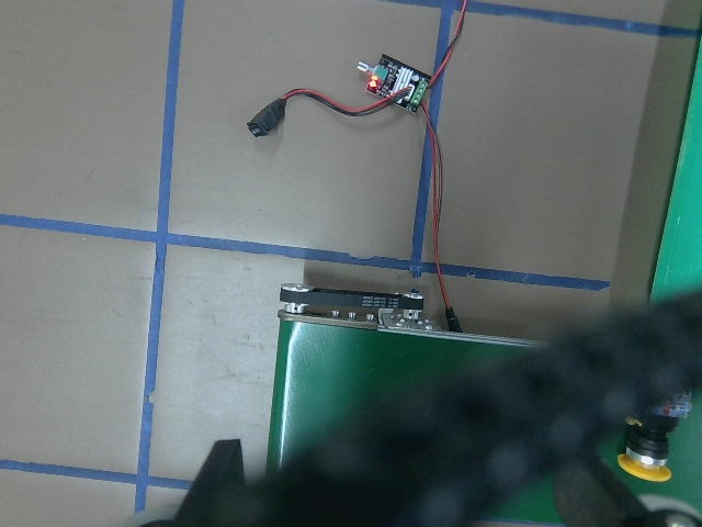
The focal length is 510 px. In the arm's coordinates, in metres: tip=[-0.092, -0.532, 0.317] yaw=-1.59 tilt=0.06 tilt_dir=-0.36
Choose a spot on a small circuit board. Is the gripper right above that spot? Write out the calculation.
Small circuit board: at (391, 76)
Going straight down, the gripper lands at: (393, 448)
Gap right in the image ≈ 0.029 m
Gap up in the image ≈ 0.211 m
Image right, in the arm's axes = (cos(yaw), sin(yaw)) = (cos(-1.59), sin(-1.59)) = (-0.019, -1.000)
Image up, in the arm's axes = (-sin(yaw), cos(yaw)) = (1.000, -0.019)
Move = gap right × image right + gap up × image up = 0.029 × (-0.019, -1.000) + 0.211 × (1.000, -0.019) = (0.210, -0.033) m
Target = tip + move = (-0.092, -0.532) + (0.210, -0.033) = (0.118, -0.565) m
Length of the move = √(0.210² + (-0.033)²) = 0.213 m
Lined up (within 0.02 m)? 0.213 ≥ 0.02, so no
